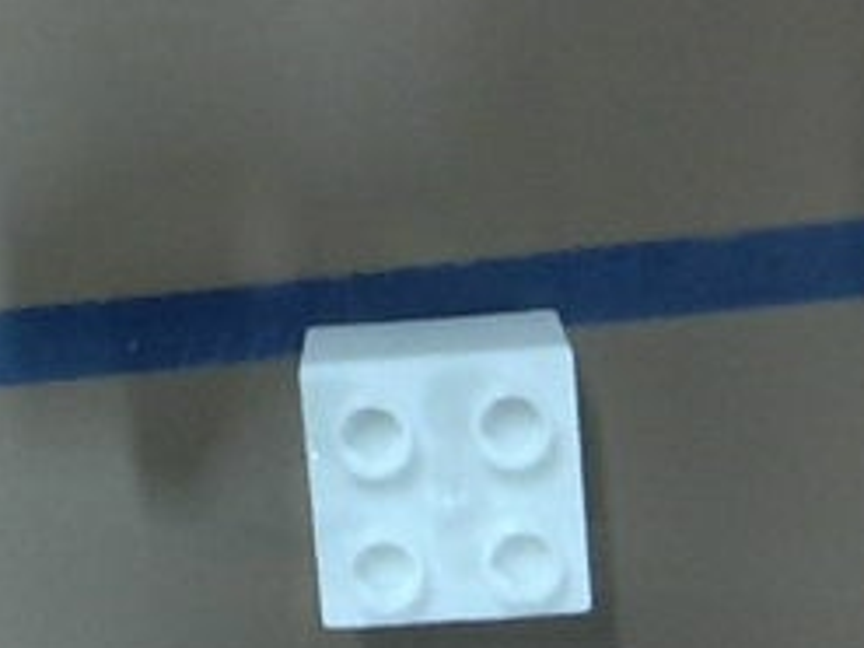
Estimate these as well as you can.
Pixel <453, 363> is 0.8 inches above the tabletop.
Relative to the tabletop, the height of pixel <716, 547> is 0.0 inches.
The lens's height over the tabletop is 8.0 inches.
